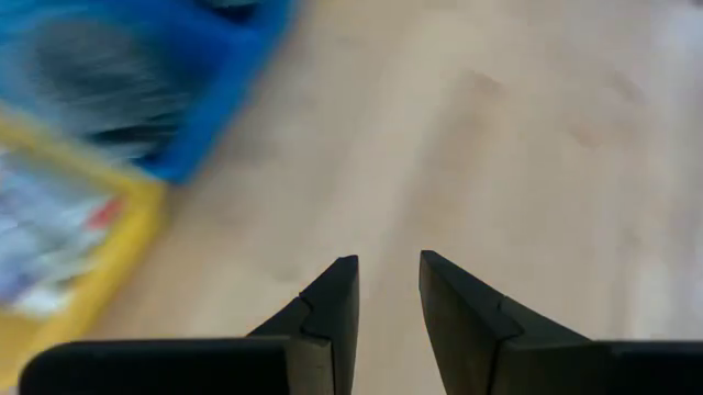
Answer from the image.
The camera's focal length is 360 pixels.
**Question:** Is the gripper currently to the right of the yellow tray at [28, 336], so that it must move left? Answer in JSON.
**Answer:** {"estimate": true}

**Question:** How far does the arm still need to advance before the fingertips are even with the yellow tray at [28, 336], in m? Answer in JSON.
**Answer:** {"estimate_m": 0.057}

